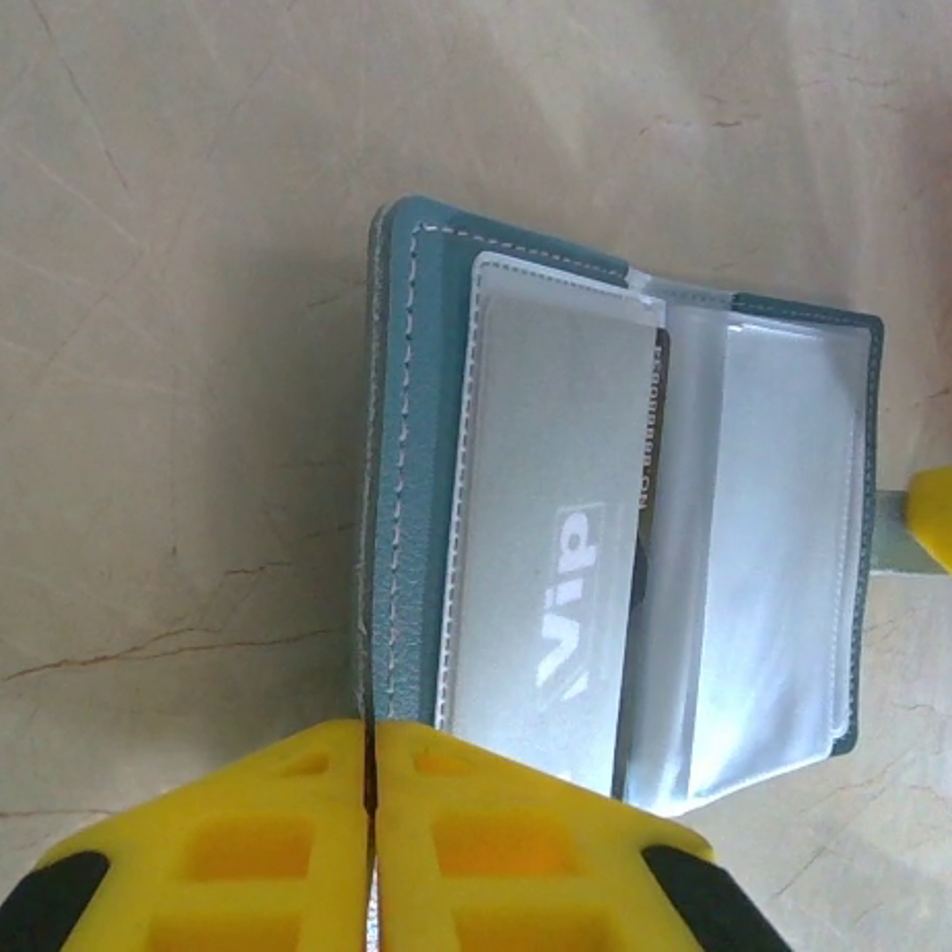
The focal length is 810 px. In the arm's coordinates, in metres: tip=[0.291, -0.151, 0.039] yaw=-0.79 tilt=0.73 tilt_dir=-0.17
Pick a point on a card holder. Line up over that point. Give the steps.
Card holder: pixel (730, 689)
Spot straight below the gripper: (275, 712)
Offset right in the image ≈ 0.093 m
Offset up in the image ≈ -0.013 m, ignoring height (the point only appears above the landing spot because of the viewpoint)
Image right, in the arm's axes = (cos(yaw), sin(yaw)) = (cos(-0.79), sin(-0.79)) = (0.704, -0.710)
Image up, in the arm's axes = (-sin(yaw), cos(yaw)) = (0.710, 0.704)
Move = offset right × image right + offset up × image up = 0.093 × (0.704, -0.710) + (-0.013) × (0.710, 0.704) = (0.056, -0.075) m
Target = tip + move = (0.291, -0.151) + (0.056, -0.075) = (0.347, -0.226) m
Length of the move = √(0.056² + (-0.075)²) = 0.094 m
Lined up before the move (within 0.02 m)? 0.094 ≥ 0.02, so no
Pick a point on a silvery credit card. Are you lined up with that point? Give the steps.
Silvery credit card: pixel (561, 345)
Spot straight below the gripper: (275, 712)
Offset right in the image ≈ 0.035 m
Offset up in the image ≈ 0.050 m
Image right, in the arm's axes = (cos(yaw), sin(yaw)) = (cos(-0.79), sin(-0.79)) = (0.704, -0.710)
Image up, in the arm's axes = (-sin(yaw), cos(yaw)) = (0.710, 0.704)
Move = offset right × image right + offset up × image up = 0.035 × (0.704, -0.710) + 0.050 × (0.710, 0.704) = (0.060, 0.010) m
Target = tip + move = (0.291, -0.151) + (0.060, 0.010) = (0.351, -0.141) m
Length of the move = √(0.060² + 0.010²) = 0.061 m
Lined up (within 0.02 m)? 0.061 ≥ 0.02, so no
